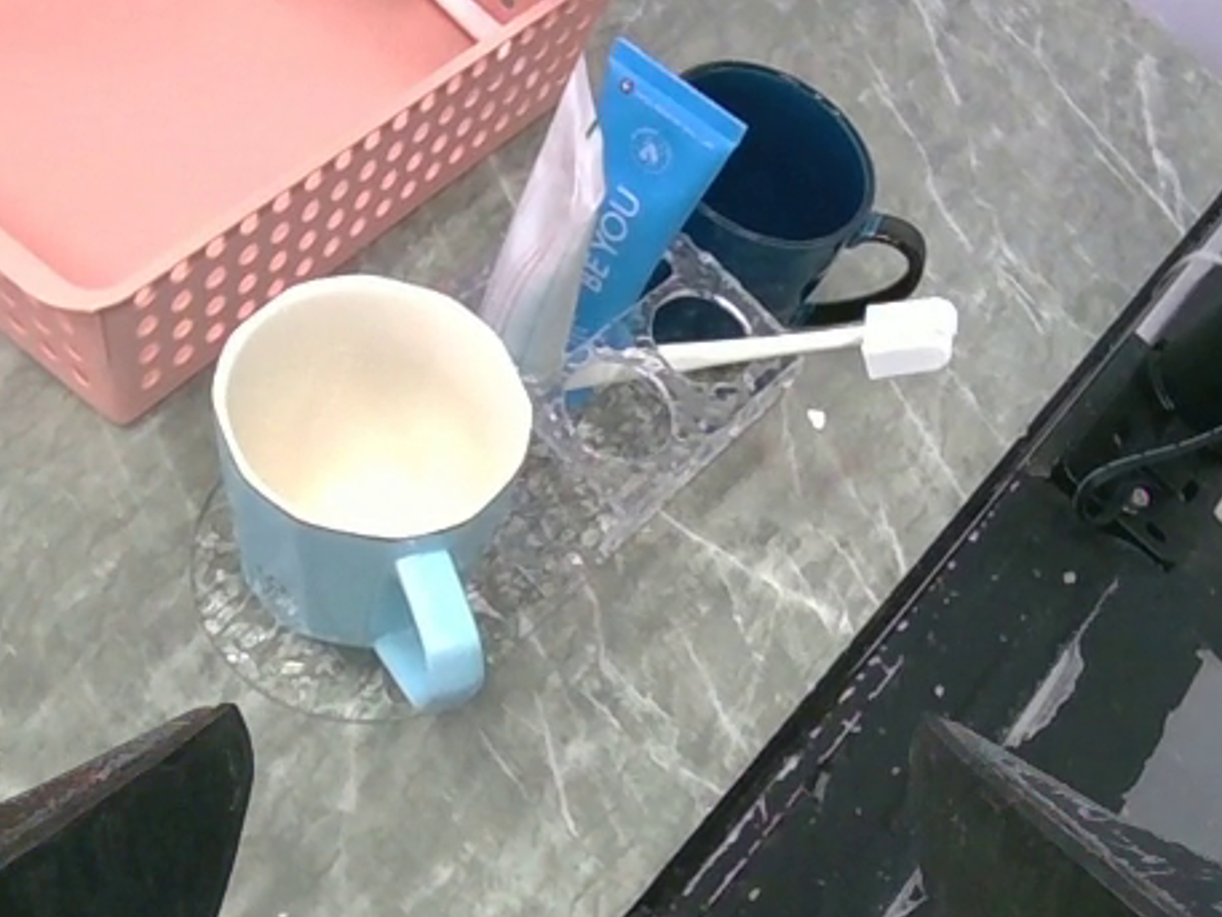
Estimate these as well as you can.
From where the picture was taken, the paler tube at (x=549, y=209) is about 32.2 centimetres away.
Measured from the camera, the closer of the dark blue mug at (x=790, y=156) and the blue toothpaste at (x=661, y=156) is the blue toothpaste.
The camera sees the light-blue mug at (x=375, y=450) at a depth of 36.3 centimetres.
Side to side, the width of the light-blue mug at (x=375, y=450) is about 7.5 centimetres.
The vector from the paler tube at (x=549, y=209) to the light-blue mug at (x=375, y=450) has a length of 9.4 centimetres.
